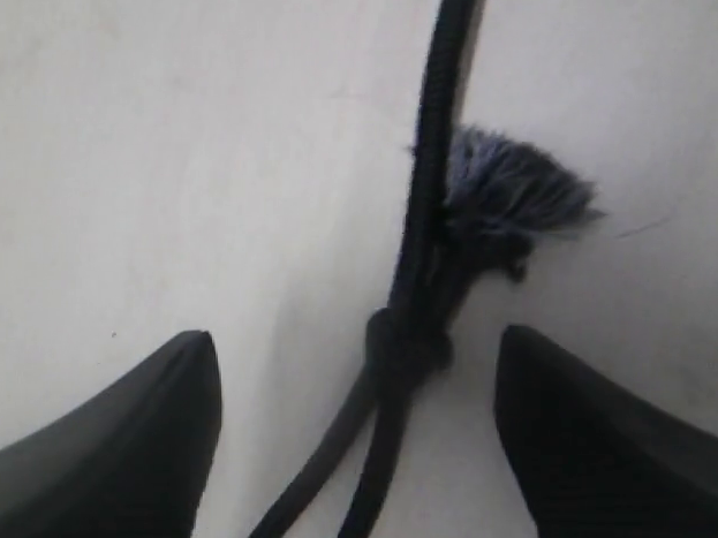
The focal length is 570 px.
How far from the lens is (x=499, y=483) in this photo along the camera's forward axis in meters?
0.150

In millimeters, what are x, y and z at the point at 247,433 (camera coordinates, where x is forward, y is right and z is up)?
(177, -34, -50)

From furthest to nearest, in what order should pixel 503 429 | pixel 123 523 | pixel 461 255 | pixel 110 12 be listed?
pixel 110 12
pixel 461 255
pixel 503 429
pixel 123 523

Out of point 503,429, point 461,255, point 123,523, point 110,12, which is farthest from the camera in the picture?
point 110,12

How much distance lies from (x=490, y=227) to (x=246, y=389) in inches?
3.52

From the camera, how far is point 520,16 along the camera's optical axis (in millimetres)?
139

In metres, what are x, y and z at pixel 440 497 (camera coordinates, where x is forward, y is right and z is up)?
(0.156, 0.022, -0.061)

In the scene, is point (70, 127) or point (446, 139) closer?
point (446, 139)

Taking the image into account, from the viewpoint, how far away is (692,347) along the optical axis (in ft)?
0.432

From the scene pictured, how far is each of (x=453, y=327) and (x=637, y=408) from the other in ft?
0.214

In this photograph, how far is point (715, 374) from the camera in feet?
0.427

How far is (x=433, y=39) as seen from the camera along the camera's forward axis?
146 millimetres

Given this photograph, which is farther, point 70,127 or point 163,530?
point 70,127

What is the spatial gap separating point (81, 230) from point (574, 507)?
17.4cm

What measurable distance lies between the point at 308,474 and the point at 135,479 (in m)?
0.097

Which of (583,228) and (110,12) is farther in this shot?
(110,12)

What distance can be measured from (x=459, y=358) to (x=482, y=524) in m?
0.043

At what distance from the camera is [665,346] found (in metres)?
0.133

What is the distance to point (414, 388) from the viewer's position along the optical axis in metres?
0.154

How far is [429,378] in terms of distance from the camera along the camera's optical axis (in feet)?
0.502

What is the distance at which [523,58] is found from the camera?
0.140m

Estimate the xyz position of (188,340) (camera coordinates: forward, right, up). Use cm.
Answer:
(10.7, -3.2, -1.3)

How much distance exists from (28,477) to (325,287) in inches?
4.13
